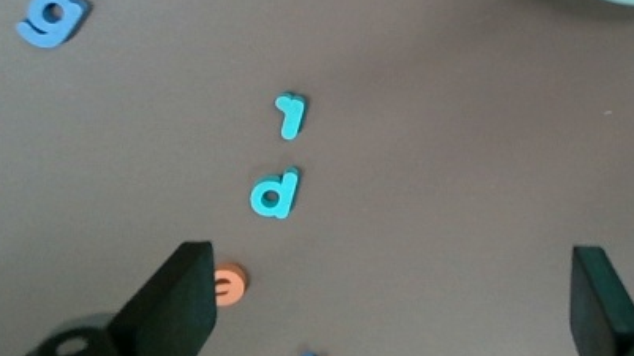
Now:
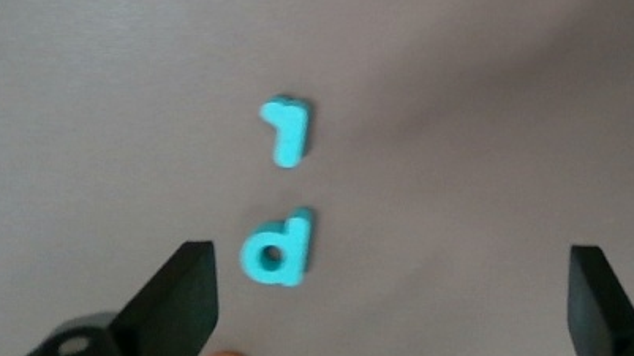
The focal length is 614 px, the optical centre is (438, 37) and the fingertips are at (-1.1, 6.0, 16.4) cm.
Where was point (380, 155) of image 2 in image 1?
[350, 135]
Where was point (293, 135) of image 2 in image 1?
[293, 118]
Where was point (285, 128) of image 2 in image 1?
[288, 114]
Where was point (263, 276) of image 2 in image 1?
[263, 210]
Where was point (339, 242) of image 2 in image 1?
[316, 190]
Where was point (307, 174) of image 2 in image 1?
[300, 144]
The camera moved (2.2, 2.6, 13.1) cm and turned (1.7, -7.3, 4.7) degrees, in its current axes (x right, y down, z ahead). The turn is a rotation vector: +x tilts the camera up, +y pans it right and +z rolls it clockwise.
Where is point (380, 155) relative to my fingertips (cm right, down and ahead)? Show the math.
In image 1: (350, 135)
Lens distortion: small
With the camera's turn undone = (350, 135) rotated by (-1.7, 7.3, -4.7) degrees = (437, 156)
Disparity in x = 437 − 380 = 57 px
Pixels from centre = 437 − 438 = -1 px
Depth = (focal length × move right − pixels from centre × move ahead) / disparity = (614 × 2.2 − (-1) × 13.1) / 57 = (1350.8 − (-13.1)) / 57 = 1363.9 / 57 = 23.9 cm
Right of the camera = (x − centre x) × depth / focal length = (380 − 438) × 23.9 / 614 = -2.3 cm
Down from the camera = (y − centre y) × depth / focal length = (155 − 37) × 23.9 / 614 = 4.6 cm
Offset = (right, down, depth) − fingertips = (-2.3, 4.6, 23.9) − (-1.1, 6.0, 16.4) = (-1.2, -1.4, 7.5) cm
Would the fingertips close on that exact spot? no
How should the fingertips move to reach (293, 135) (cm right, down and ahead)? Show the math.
In image 1: (293, 118)
Lens distortion: small
With the camera's turn undone = (293, 118) rotated by (-1.7, 7.3, -4.7) degrees = (381, 143)
Disparity in x = 381 − 293 = 88 px
Pixels from centre = 381 − 438 = -57 px
Depth = (focal length × move right − pixels from centre × move ahead) / disparity = (614 × 2.2 − (-57) × 13.1) / 88 = (1350.8 − (-746.7)) / 88 = 2097.5 / 88 = 23.8 cm
Right of the camera = (x − centre x) × depth / focal length = (293 − 438) × 23.8 / 614 = -5.6 cm
Down from the camera = (y − centre y) × depth / focal length = (135 − 37) × 23.8 / 614 = 3.8 cm
Offset = (right, down, depth) − fingertips = (-5.6, 3.8, 23.8) − (-1.1, 6.0, 16.4) = (-4.5, -2.2, 7.4) cm
Would the fingertips close on that exact spot? no
